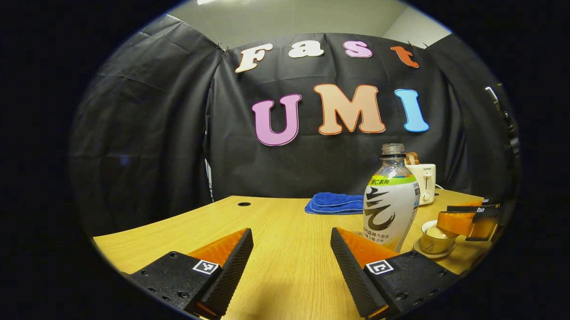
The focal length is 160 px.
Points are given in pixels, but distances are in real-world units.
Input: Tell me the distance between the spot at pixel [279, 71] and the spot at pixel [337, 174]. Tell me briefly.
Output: Close to 0.772 meters.
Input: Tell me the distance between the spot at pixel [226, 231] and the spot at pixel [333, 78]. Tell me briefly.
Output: Close to 0.908 meters.
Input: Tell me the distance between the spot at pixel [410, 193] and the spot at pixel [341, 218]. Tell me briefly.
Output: Close to 0.317 meters.
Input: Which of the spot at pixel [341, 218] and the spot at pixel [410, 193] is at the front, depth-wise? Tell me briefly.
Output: Closer: the spot at pixel [410, 193]
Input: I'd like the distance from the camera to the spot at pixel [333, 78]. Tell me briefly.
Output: The camera is 0.709 meters from the spot at pixel [333, 78].
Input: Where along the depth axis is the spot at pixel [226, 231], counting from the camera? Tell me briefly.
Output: It's 0.311 meters away.
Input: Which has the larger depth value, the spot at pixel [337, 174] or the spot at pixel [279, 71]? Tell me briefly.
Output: It would be the spot at pixel [279, 71].
